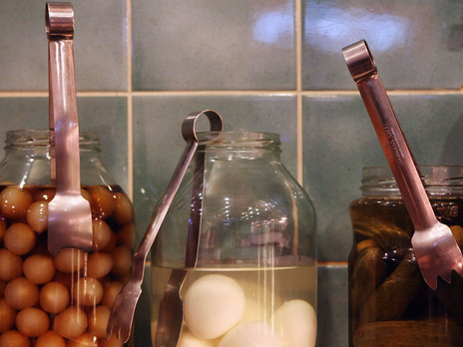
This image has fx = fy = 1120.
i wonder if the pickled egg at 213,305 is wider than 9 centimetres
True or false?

False

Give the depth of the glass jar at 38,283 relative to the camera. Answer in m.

I'd say 0.94 metres.

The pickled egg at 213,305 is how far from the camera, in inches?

Close to 36 inches.

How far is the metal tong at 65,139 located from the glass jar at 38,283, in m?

About 0.13 metres apart.

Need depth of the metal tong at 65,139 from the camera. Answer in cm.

The depth is 90 centimetres.

